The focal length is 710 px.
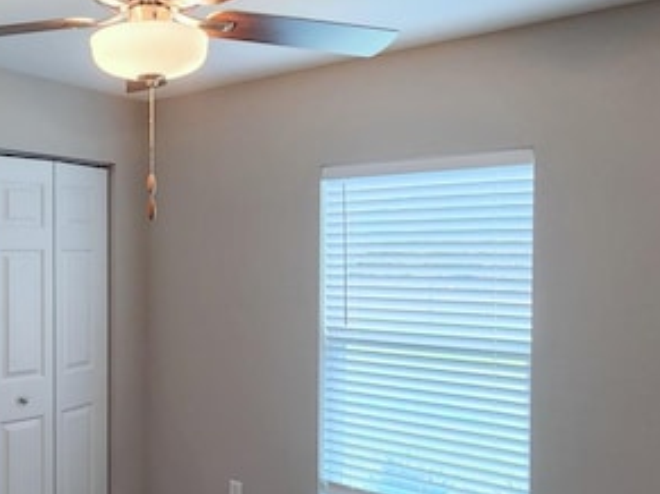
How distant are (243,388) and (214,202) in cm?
88

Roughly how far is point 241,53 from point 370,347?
1.28 metres

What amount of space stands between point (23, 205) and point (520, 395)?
85.1 inches

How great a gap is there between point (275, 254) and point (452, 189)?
83 centimetres

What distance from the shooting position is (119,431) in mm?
3437

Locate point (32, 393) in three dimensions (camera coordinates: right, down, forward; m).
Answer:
(-1.34, 0.66, 3.04)

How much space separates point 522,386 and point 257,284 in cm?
119

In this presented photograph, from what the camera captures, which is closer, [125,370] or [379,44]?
[379,44]

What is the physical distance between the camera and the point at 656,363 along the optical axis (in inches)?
93.9

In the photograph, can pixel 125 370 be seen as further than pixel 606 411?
Yes

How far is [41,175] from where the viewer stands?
121 inches

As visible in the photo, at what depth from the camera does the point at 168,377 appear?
3.48 meters

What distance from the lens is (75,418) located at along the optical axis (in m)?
3.24

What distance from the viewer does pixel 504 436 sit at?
8.68 feet

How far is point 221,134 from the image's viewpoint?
3.29 meters

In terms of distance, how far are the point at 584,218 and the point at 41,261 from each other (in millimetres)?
2209

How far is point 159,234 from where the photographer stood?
11.5ft

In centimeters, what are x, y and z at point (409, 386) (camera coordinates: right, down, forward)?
(30, 54, 283)

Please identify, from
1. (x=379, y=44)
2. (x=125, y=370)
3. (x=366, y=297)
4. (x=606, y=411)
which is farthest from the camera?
(x=125, y=370)

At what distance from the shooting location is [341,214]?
9.83 feet

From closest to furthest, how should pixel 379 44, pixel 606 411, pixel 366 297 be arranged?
pixel 379 44 < pixel 606 411 < pixel 366 297

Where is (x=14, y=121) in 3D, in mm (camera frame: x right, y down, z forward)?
(-1353, -542, 2892)

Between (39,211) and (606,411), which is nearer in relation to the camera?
(606,411)
